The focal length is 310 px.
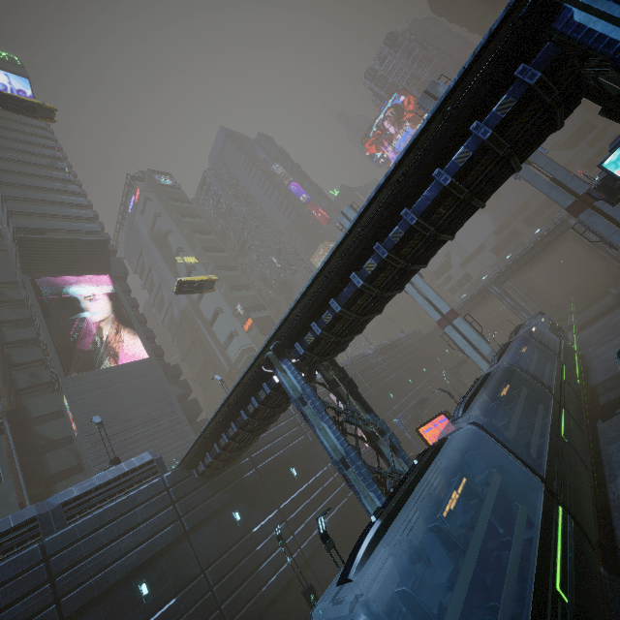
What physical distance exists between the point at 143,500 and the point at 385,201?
21.3 metres

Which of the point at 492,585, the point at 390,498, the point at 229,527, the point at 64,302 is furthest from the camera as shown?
the point at 64,302

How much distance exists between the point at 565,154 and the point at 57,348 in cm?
11328

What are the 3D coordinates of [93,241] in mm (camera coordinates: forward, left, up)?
(41094, 28701, 9053)

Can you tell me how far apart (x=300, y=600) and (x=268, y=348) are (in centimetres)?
1741

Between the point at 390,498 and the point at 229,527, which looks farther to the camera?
the point at 229,527

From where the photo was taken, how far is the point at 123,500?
18141mm

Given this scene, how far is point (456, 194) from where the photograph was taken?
344 inches

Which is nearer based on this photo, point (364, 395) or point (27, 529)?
point (27, 529)

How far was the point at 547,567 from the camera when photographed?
7754 millimetres

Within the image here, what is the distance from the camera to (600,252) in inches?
2126

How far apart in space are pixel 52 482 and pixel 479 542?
35.6 meters

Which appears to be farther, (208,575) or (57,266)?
(57,266)

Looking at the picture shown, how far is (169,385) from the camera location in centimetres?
3609

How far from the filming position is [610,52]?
21.0 ft

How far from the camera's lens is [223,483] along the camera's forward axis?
2158cm

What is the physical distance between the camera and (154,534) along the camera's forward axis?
1788 cm

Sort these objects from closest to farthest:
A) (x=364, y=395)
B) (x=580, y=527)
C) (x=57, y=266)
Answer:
(x=580, y=527) < (x=364, y=395) < (x=57, y=266)

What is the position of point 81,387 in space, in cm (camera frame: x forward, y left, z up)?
(3122, 2298, -785)

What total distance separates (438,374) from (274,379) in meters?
41.5

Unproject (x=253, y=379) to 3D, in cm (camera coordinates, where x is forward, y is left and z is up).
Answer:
(1500, 274, -335)

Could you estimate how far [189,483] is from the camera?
20.5 meters

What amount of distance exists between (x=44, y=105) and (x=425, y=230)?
41029 millimetres
